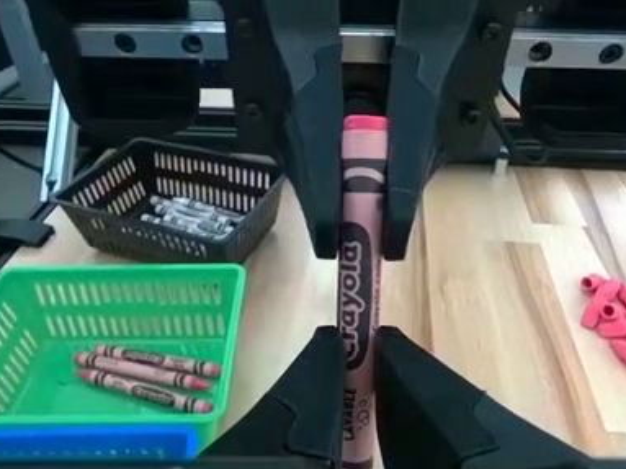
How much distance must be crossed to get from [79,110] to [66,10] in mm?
29

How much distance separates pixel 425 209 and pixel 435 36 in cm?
35.6

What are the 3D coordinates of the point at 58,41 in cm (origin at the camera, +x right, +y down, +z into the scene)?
(-7.3, -5.5, 15.2)

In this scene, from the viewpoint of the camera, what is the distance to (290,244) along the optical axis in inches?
17.29

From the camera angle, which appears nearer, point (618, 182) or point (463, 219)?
point (463, 219)

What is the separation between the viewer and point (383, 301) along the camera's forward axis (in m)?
0.38

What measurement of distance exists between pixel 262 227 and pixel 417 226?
136 mm

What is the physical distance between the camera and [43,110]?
0.61 m

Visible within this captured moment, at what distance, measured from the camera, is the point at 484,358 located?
0.34 m

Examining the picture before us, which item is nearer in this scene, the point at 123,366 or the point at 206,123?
the point at 123,366

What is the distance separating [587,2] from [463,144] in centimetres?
5.1

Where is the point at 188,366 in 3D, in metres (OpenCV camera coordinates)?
(-0.076, 0.081, 0.321)

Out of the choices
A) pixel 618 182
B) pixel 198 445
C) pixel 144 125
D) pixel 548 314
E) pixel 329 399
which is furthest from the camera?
pixel 618 182

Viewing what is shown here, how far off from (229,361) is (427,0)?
0.633ft

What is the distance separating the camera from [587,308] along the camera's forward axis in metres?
0.36

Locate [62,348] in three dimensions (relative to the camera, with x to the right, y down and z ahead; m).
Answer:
(-0.164, 0.075, 0.343)

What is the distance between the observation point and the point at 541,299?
14.93 inches

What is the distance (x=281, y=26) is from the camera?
0.13 meters

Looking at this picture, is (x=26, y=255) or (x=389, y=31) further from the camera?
(x=26, y=255)

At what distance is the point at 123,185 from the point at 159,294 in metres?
0.17

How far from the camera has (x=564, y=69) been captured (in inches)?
6.47

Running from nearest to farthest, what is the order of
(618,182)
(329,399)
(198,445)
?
(329,399)
(198,445)
(618,182)

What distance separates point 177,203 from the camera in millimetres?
471
